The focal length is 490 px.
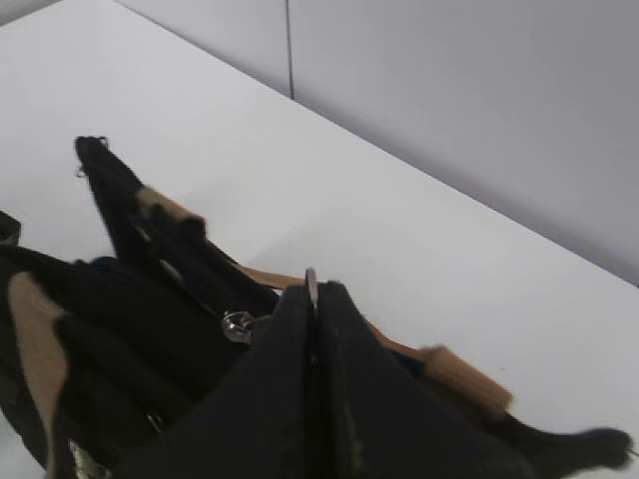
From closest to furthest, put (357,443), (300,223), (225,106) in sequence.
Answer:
(357,443)
(300,223)
(225,106)

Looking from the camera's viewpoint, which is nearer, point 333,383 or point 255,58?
point 333,383

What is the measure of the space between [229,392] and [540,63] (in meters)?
0.40

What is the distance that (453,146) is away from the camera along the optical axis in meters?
0.50

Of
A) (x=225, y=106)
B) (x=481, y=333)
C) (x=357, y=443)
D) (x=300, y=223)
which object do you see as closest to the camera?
(x=357, y=443)

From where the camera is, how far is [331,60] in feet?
1.78

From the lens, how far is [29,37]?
28.18 inches

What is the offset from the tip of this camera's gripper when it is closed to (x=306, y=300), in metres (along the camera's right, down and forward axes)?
(-0.002, -0.008, -0.015)

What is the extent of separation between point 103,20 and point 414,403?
81.2 centimetres

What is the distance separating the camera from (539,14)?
37.4cm

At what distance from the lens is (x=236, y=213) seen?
1.572 ft

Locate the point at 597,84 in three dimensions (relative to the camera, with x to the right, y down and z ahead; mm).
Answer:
(210, -104, 376)

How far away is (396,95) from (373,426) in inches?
18.80

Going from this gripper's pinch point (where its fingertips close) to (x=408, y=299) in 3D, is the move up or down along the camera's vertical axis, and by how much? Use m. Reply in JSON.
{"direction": "down", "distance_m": 0.040}

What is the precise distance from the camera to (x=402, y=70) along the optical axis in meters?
0.49

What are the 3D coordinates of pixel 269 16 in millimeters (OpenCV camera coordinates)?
(-61, -238, 572)

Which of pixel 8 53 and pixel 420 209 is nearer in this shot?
pixel 420 209

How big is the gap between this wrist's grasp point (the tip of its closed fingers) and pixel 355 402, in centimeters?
5.0

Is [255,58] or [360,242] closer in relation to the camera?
[360,242]

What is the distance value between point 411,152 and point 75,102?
411 millimetres

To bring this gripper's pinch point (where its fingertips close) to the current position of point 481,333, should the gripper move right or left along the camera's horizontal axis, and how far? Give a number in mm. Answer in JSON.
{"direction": "right", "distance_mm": 126}

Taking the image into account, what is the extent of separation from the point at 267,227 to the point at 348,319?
373 millimetres

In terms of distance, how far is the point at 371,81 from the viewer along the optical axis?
52.1cm

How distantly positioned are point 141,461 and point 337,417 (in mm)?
25

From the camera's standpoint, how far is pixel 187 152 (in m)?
0.54

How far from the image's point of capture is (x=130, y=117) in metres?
0.58

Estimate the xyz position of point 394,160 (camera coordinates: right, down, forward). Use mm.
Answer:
(77, -64, 515)
